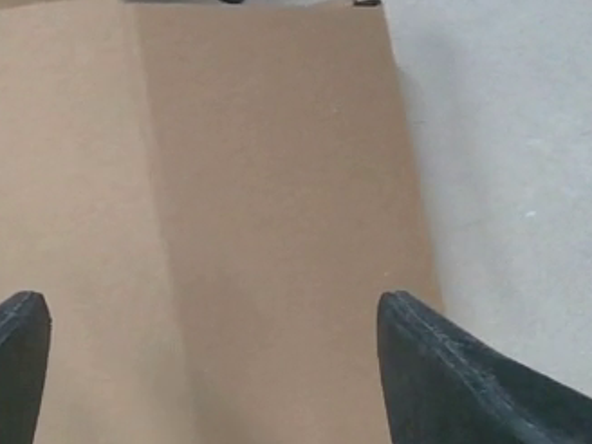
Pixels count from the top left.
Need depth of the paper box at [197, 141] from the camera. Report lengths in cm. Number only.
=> 21.6
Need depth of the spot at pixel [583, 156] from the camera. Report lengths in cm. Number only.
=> 30.4
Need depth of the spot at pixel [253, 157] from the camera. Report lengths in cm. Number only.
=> 22.7
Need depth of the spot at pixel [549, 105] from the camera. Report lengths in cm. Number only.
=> 30.6
